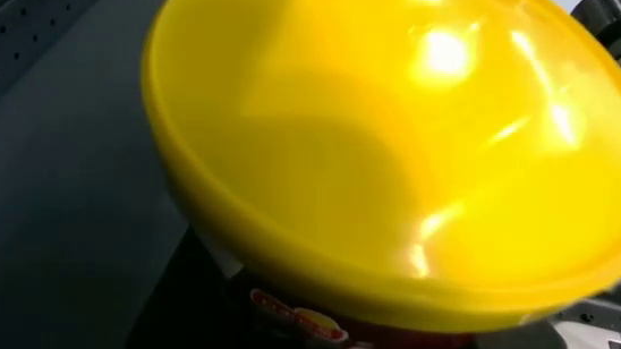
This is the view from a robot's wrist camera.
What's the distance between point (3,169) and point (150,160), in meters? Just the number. 0.093
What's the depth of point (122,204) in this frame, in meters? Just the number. 0.241
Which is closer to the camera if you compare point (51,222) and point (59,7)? point (51,222)
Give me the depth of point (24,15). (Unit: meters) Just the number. 0.281
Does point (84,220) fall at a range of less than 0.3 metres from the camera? Yes
